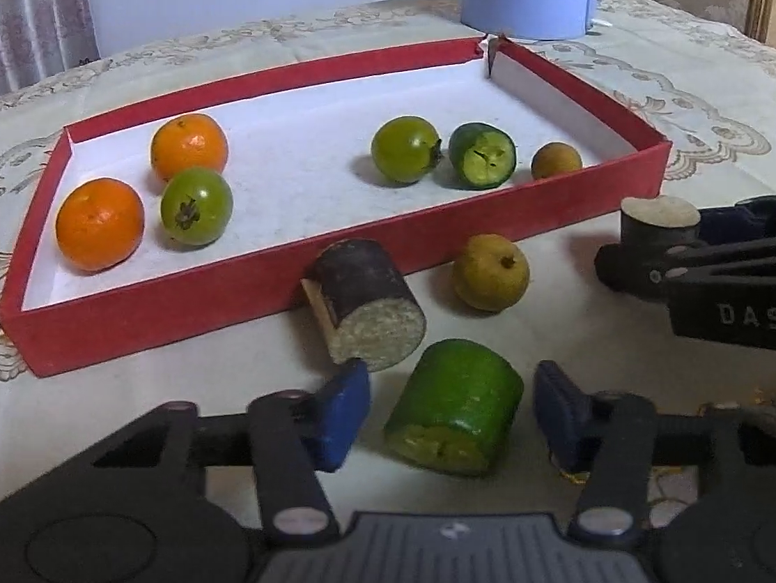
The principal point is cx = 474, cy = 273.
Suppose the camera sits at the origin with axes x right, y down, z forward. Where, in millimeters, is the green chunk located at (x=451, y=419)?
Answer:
(-1, 45, 130)
